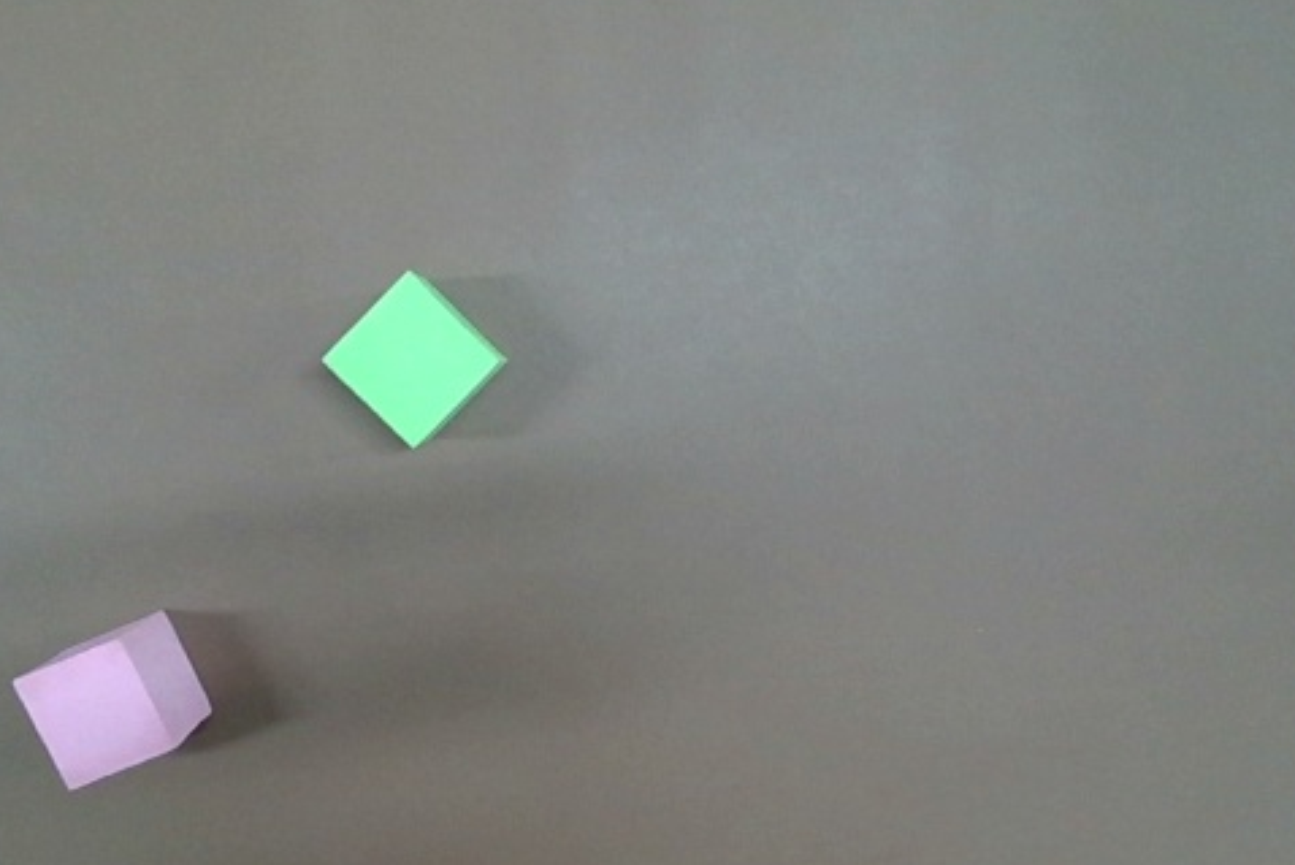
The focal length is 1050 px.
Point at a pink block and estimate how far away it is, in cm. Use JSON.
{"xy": [115, 700], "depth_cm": 51.7}
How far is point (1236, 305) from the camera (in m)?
0.56
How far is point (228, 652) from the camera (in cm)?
57.9
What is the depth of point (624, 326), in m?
0.56
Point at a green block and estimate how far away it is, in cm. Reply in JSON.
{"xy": [415, 361], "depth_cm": 50.2}
